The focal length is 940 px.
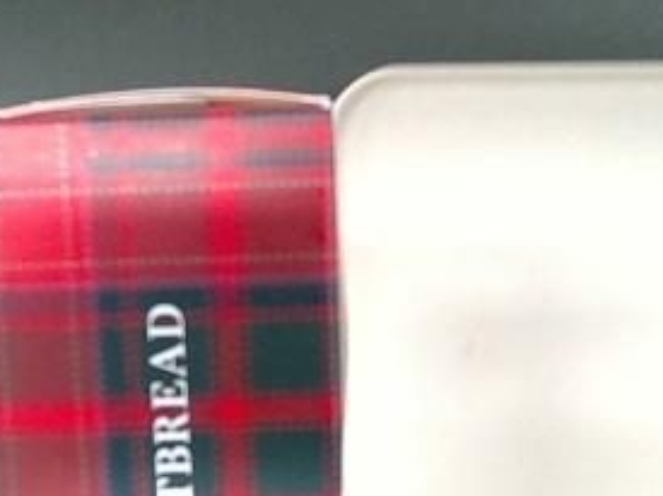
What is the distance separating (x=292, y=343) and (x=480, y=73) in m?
0.355

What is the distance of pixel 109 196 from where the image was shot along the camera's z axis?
0.104 metres

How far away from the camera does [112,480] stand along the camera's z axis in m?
0.102

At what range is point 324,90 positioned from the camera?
0.435 metres

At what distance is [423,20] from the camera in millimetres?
440

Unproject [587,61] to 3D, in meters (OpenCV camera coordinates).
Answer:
(0.119, -0.086, 0.451)

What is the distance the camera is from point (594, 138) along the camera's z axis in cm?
45.1

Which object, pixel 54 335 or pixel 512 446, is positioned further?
pixel 512 446

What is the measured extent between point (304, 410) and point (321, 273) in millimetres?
16

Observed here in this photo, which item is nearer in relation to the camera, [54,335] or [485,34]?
[54,335]

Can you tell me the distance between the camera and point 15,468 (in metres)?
0.101

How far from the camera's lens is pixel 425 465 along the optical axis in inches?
17.68

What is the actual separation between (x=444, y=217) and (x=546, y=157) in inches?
2.19

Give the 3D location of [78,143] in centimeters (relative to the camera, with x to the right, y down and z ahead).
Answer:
(-2.8, -1.1, 10.3)

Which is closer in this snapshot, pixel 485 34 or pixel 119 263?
pixel 119 263

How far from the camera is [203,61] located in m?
0.427

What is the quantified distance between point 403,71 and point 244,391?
1.138 feet

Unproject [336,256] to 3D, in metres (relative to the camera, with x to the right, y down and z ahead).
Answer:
(0.000, 0.001, 0.108)

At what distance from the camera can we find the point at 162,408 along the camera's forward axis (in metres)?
0.104

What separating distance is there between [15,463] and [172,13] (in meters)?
0.350

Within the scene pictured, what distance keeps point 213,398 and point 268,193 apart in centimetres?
2.4
